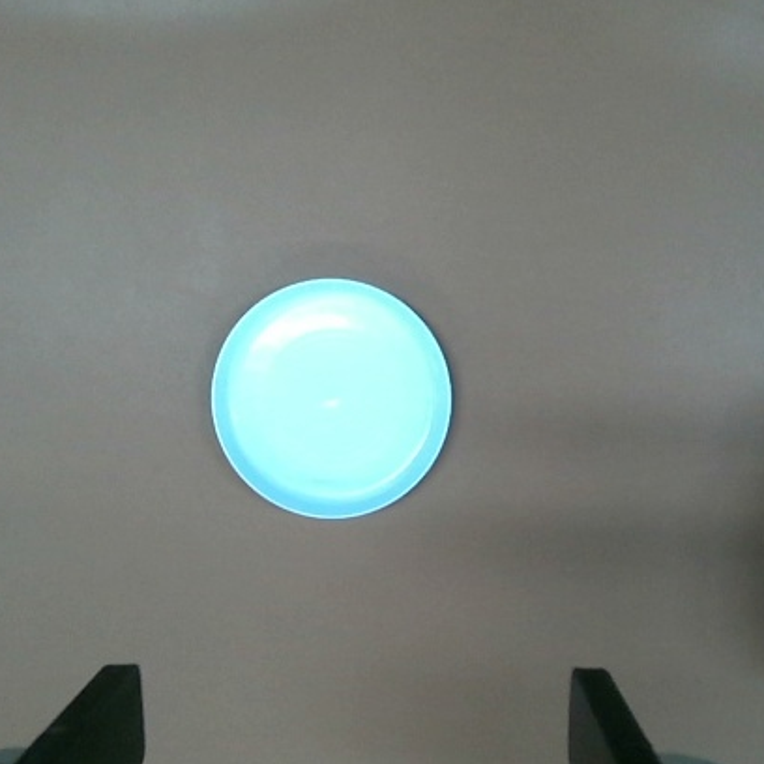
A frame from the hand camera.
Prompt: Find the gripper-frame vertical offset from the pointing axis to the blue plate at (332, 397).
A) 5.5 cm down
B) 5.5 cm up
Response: B

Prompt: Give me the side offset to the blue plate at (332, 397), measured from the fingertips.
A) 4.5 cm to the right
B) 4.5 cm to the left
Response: B

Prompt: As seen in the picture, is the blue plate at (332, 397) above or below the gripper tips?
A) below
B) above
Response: B

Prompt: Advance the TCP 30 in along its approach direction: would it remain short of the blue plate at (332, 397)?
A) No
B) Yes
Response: A

